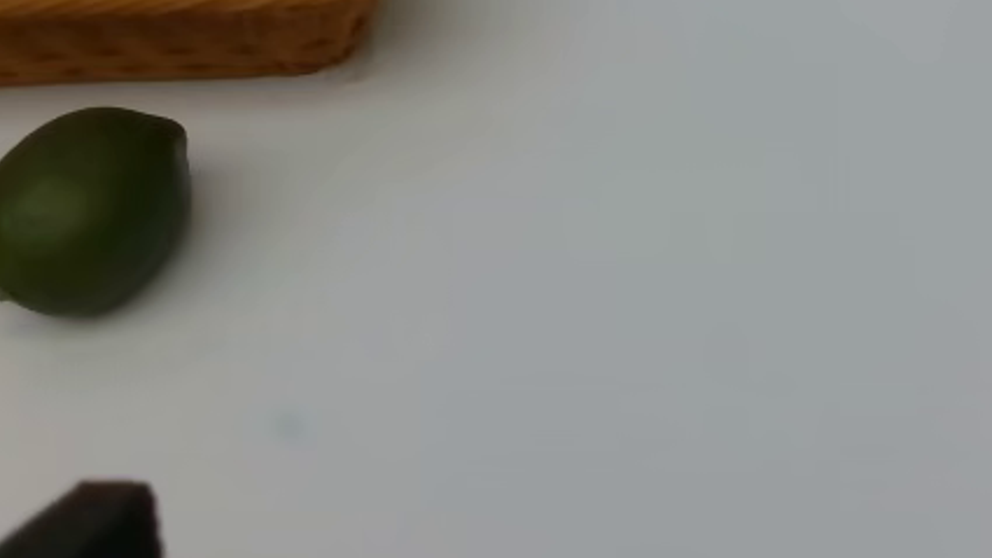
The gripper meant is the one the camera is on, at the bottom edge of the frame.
Measure the sideways offset of the lime from the jaws. (in centimeters)
=> left by 17 cm
Forward gap along the tool axis between gripper tips and the lime? (in centimeters)
=> approximately 31 cm
